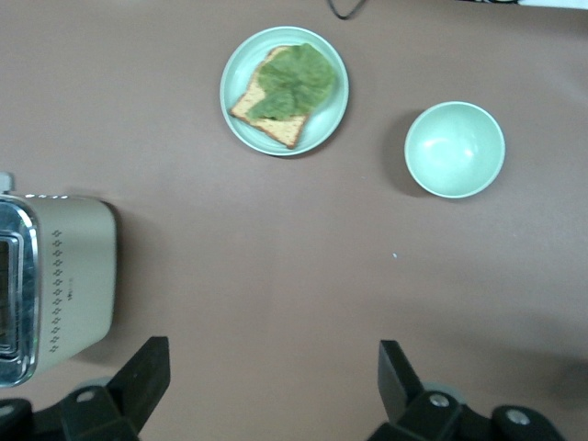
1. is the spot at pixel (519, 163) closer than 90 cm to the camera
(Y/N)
Y
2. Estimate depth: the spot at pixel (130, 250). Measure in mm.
616 mm
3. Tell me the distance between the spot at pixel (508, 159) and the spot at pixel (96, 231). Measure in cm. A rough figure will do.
65 cm
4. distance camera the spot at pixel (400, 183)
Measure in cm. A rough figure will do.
56 cm
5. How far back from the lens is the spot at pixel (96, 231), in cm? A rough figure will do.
56 cm
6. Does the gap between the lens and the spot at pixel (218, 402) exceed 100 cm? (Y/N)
N
